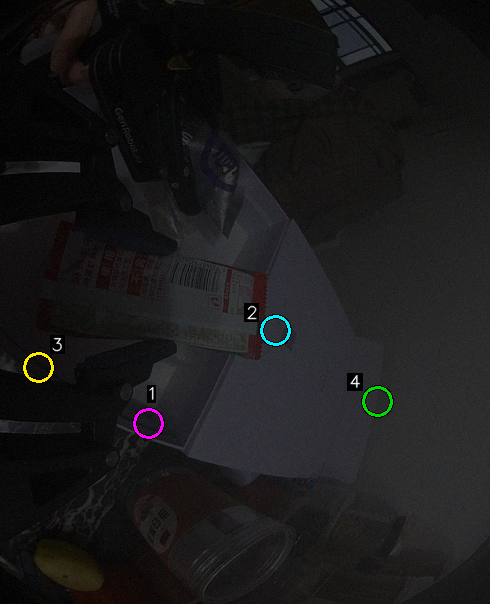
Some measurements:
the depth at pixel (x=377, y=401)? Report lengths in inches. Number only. 11.1
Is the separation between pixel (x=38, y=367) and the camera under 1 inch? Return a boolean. False
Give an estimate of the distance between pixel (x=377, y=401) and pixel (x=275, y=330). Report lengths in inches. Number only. 10.1
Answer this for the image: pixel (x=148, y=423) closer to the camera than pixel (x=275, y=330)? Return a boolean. True
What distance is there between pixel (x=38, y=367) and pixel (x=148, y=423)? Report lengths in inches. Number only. 3.0
